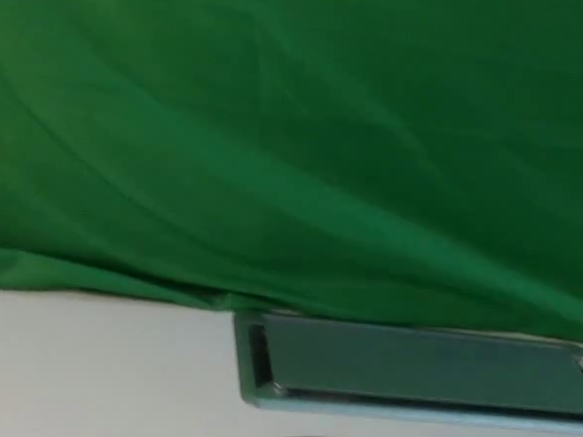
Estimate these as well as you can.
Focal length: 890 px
[request] How far away from the viewer does the spot at pixel (x=533, y=310) sit?
[reply] 725 millimetres
[request] If I'm looking through this camera, how far away is the spot at pixel (x=513, y=262)?
[reply] 714 millimetres
[request] Report the depth value at the spot at pixel (x=193, y=345).
[reply] 639 millimetres
[request] What's the depth to the spot at pixel (x=494, y=331)?
[reply] 727 millimetres
